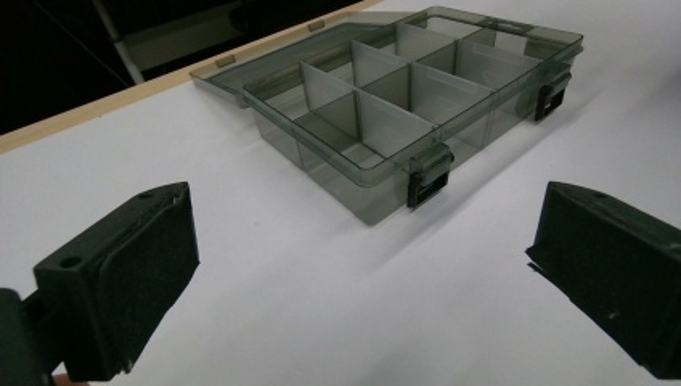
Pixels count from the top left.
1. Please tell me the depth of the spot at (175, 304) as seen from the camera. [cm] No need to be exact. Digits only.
17
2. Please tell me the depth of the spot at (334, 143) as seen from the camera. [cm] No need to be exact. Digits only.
23
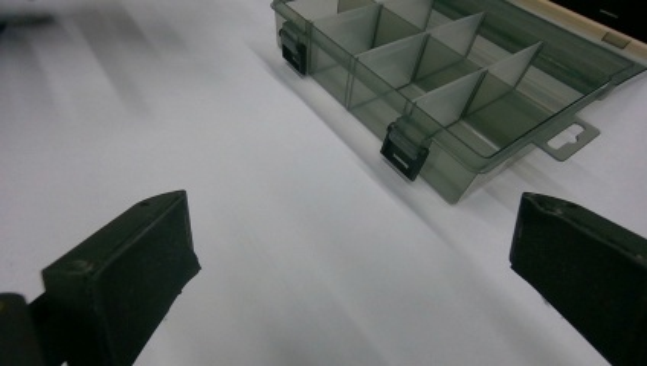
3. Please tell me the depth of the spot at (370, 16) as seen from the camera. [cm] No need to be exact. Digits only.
25
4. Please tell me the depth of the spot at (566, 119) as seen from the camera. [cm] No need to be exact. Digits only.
18
